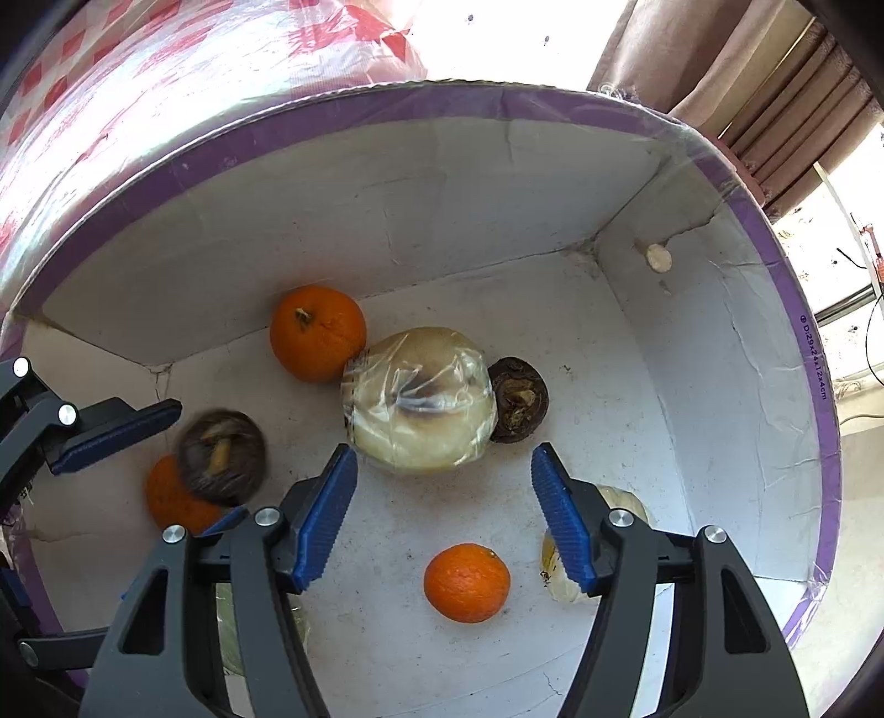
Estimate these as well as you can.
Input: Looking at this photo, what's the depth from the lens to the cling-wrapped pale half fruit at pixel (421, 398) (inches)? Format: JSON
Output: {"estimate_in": 5.2}
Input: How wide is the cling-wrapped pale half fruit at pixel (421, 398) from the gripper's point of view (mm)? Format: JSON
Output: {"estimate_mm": 60}
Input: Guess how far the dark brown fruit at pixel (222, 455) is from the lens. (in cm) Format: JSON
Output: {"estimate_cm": 11.1}
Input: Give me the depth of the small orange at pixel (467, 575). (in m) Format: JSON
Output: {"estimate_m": 0.114}
